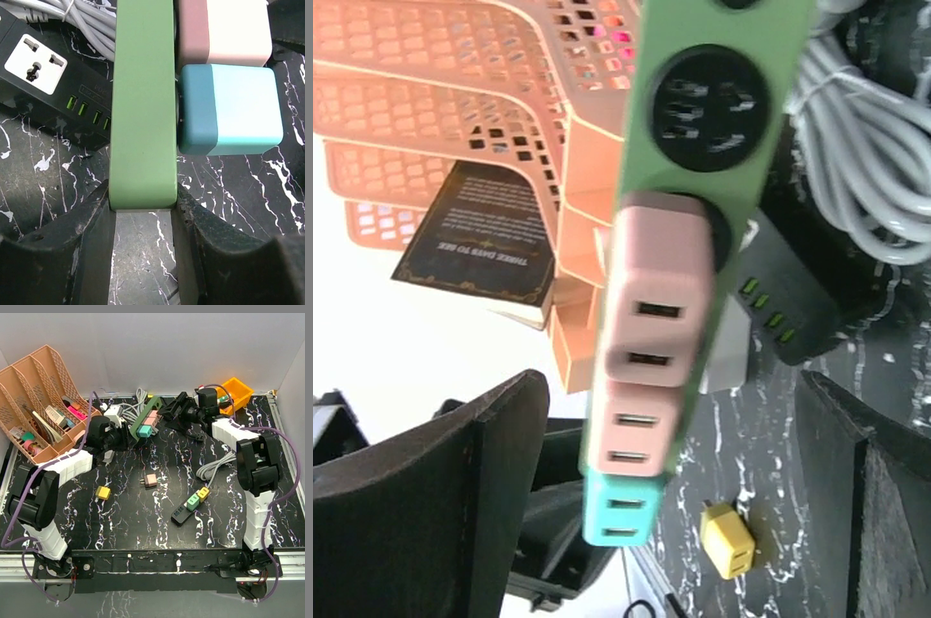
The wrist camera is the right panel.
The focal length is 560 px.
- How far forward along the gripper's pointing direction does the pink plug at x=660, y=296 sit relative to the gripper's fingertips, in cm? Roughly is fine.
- The pink plug at x=660, y=296: 1 centimetre.
